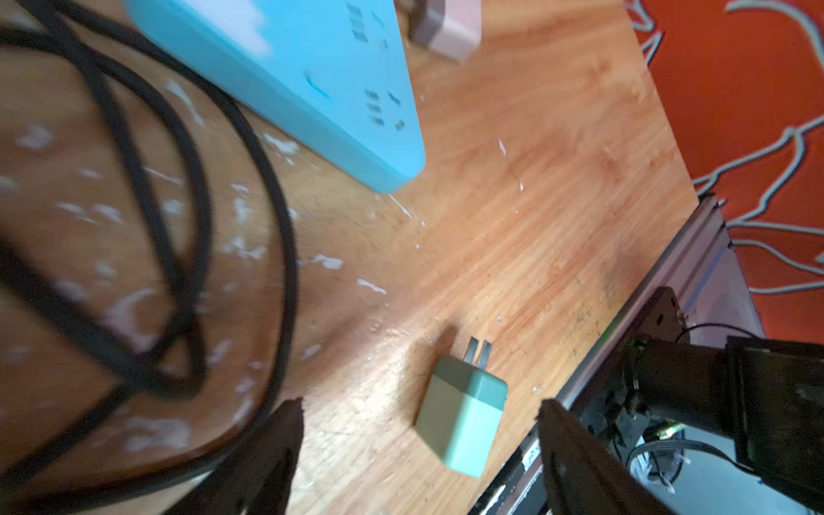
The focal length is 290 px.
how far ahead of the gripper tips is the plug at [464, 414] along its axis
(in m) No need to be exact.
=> Approximately 0.03 m.
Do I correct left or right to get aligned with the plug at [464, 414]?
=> It's right for the plug at [464, 414].
